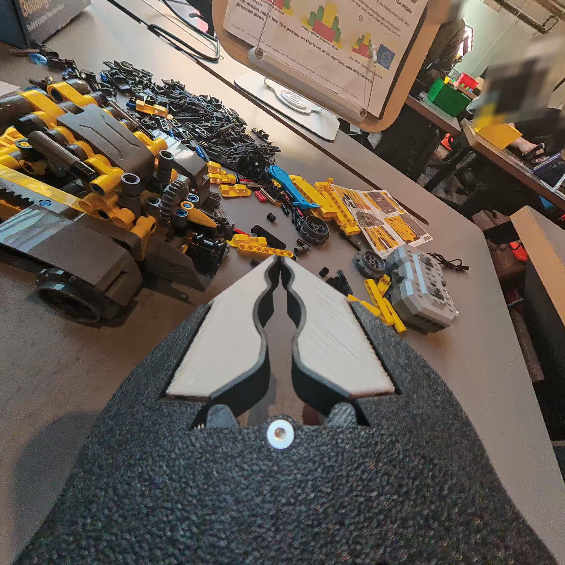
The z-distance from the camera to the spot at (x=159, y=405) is 6.1 cm.
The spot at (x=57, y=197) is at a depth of 12.2 cm.
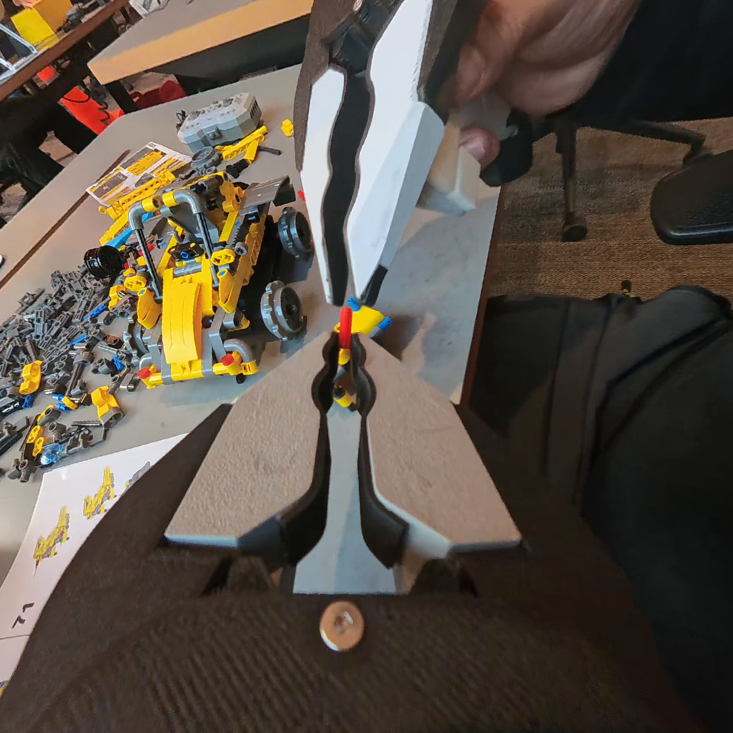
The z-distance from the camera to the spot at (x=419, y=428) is 8.9 cm.
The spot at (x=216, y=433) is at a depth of 8.5 cm.
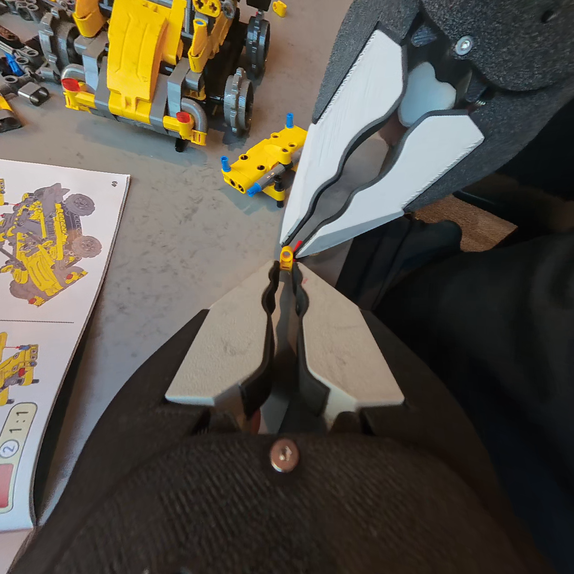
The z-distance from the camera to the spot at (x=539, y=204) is 28.7 cm.
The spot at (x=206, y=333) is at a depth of 8.4 cm.
